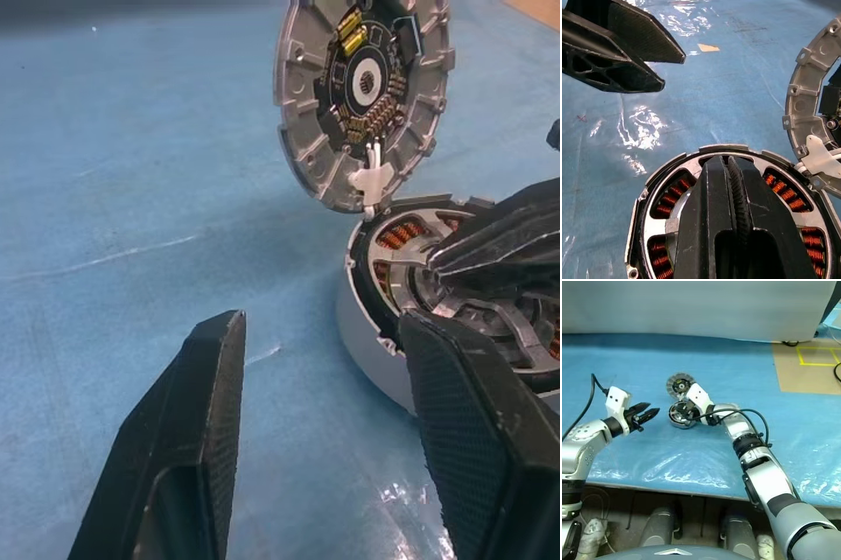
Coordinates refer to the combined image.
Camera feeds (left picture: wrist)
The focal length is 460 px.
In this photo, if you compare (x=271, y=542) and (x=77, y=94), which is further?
(x=77, y=94)

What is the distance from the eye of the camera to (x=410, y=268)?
0.533 ft

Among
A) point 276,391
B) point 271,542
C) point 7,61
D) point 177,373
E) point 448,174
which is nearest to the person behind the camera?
point 177,373

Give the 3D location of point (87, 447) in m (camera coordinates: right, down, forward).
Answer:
(-0.062, 0.054, 0.145)

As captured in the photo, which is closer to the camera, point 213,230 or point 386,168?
point 386,168

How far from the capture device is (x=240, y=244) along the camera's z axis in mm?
208

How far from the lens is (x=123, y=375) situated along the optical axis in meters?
0.161

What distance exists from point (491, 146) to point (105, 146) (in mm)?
227

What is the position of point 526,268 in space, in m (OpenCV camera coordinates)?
(0.071, -0.004, 0.133)

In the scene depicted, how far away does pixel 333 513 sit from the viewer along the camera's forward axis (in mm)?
140

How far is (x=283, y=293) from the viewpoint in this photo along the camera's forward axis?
19.2 cm

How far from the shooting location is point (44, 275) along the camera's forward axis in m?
0.188

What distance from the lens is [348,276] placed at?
15.4 cm

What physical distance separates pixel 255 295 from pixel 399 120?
0.087 m

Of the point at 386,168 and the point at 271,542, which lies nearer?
the point at 271,542

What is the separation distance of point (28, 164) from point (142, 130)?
0.208 ft

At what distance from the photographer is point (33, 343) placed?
0.549 feet

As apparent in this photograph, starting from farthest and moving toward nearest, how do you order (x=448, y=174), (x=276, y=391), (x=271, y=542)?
(x=448, y=174) → (x=276, y=391) → (x=271, y=542)

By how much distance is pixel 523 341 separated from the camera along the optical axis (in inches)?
5.67

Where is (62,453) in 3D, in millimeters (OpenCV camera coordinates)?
(-69, 55, 143)

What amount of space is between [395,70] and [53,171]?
0.171m

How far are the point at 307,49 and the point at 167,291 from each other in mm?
105
